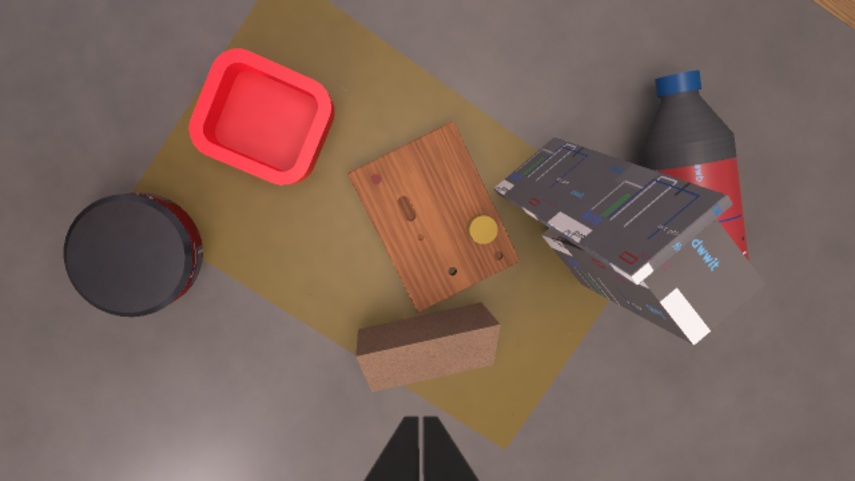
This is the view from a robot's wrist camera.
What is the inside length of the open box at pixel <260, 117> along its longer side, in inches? 2.5
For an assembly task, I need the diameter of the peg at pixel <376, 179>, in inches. 0.3
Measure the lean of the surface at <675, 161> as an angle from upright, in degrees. 48
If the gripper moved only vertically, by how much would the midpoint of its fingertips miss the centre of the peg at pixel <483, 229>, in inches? 2.9
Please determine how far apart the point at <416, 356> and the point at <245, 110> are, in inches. 8.3
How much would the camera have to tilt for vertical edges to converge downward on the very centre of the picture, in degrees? 8
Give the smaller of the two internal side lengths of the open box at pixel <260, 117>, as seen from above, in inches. 2.2
